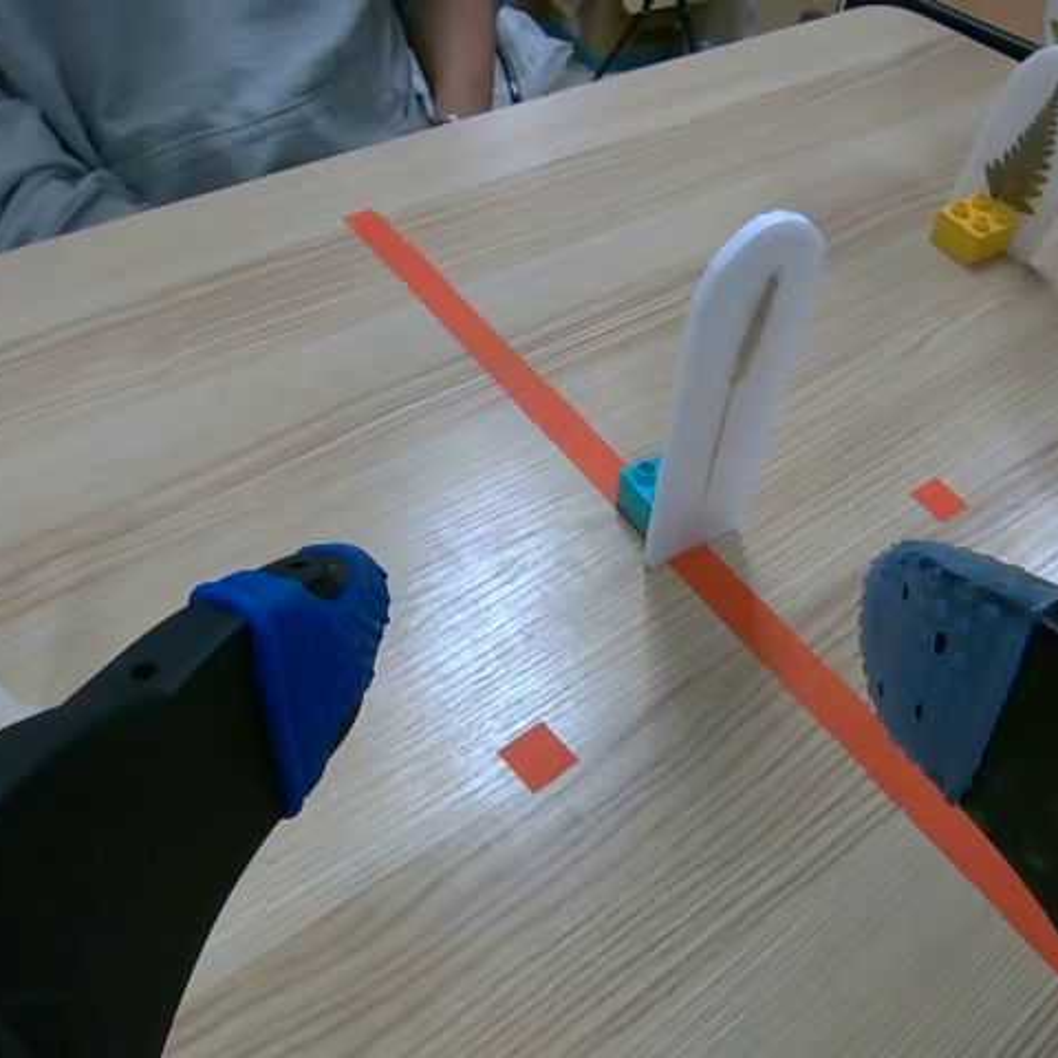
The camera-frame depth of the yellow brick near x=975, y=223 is 49 centimeters.
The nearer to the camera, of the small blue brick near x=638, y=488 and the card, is the card.
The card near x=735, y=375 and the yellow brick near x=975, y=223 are 30 centimeters apart.
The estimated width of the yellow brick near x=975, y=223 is 4 centimeters.
